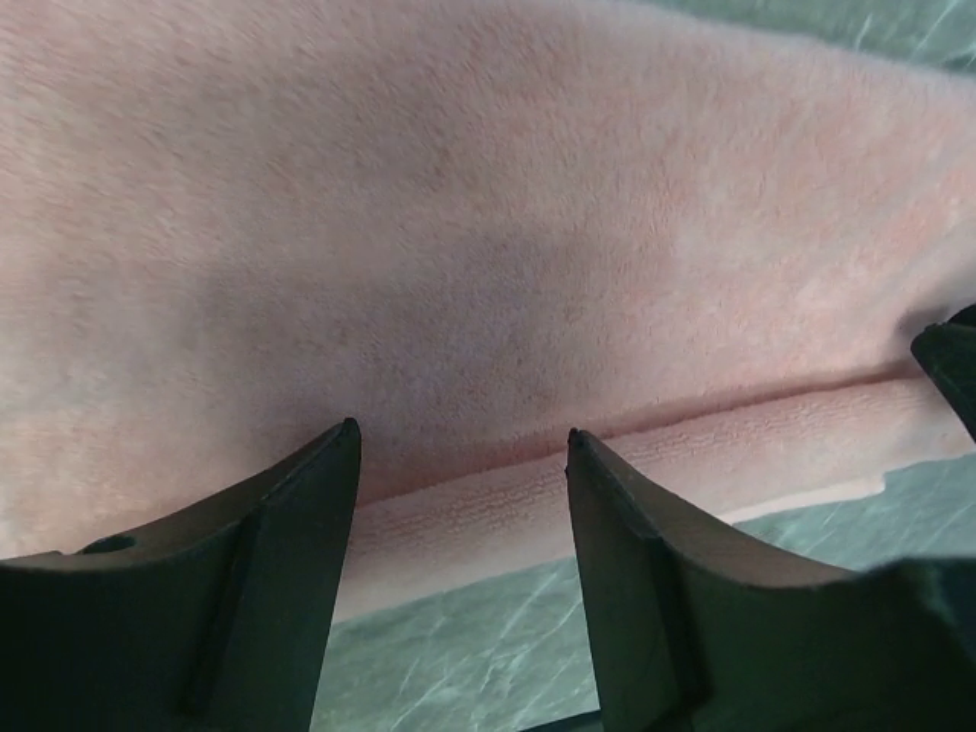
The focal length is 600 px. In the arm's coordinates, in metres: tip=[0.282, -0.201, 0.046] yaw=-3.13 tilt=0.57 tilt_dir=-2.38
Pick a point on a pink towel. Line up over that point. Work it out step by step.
Pink towel: pixel (473, 227)
Spot straight below the gripper: (440, 409)
Offset right in the picture ≈ 0.010 m
Offset up in the picture ≈ 0.049 m
Picture right, in the arm's axes = (cos(yaw), sin(yaw)) = (cos(-3.13), sin(-3.13)) = (-1.000, -0.012)
Picture up, in the arm's axes = (-sin(yaw), cos(yaw)) = (0.012, -1.000)
Move = offset right * picture right + offset up * picture up = 0.010 * (-1.000, -0.012) + 0.049 * (0.012, -1.000) = (-0.009, -0.049) m
Target = tip + move = (0.282, -0.201) + (-0.009, -0.049) = (0.273, -0.250) m
Distance to move = sqrt((-0.009)^2 + (-0.049)^2) = 0.050 m
Lined up already (within 0.02 m)? 0.050 >= 0.02, so no
